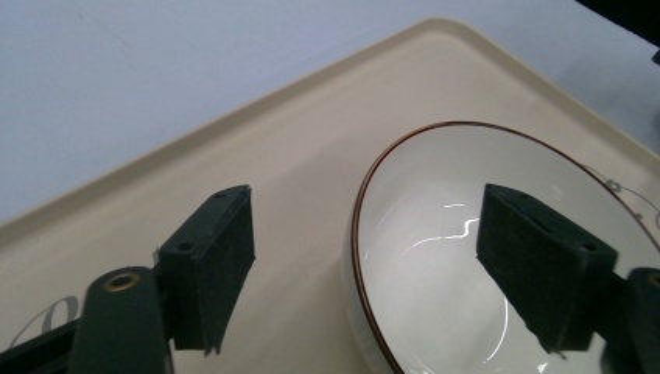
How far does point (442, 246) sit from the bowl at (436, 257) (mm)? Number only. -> 8
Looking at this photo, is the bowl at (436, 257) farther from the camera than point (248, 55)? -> No
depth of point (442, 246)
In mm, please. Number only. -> 180
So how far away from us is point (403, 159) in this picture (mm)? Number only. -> 137
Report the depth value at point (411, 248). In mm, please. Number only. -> 176
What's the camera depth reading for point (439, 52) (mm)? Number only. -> 273
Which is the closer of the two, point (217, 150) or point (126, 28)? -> point (217, 150)
